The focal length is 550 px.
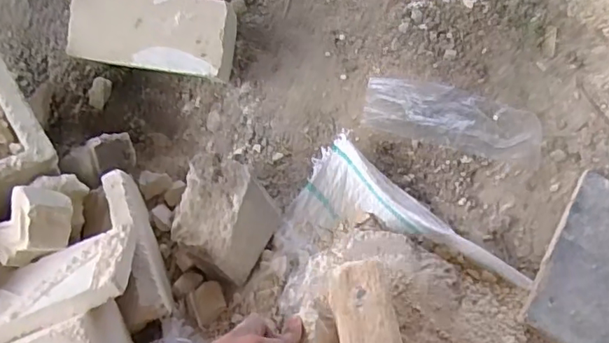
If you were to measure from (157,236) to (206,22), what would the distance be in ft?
0.91

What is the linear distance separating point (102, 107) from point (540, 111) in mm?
607

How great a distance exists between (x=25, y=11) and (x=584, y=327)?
2.810 feet

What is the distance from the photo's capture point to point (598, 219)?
0.67m

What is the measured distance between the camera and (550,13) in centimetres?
82.3

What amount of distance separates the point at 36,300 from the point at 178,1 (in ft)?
1.31

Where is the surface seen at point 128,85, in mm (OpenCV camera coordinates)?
(-252, -124, 783)

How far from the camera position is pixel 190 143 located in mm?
748

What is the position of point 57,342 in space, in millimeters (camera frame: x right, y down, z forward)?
(-210, 145, 464)

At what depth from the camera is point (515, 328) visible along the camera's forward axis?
1.942ft

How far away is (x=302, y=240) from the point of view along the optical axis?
663 millimetres

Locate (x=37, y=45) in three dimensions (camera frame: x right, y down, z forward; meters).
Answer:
(-0.391, -0.185, 0.801)

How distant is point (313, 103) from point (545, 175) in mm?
325

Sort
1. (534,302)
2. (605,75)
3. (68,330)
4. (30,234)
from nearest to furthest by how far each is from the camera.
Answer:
1. (68,330)
2. (30,234)
3. (534,302)
4. (605,75)

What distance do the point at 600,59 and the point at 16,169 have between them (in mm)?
781

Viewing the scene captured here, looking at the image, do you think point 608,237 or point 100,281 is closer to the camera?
point 100,281

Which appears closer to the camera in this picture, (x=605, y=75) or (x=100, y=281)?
(x=100, y=281)

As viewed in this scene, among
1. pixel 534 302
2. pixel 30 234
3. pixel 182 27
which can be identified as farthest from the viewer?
pixel 182 27

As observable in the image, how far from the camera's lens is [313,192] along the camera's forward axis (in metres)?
0.68

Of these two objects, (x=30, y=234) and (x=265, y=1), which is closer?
(x=30, y=234)

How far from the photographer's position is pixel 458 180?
2.341 ft

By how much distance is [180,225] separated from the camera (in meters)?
0.60

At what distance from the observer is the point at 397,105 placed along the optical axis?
29.11 inches
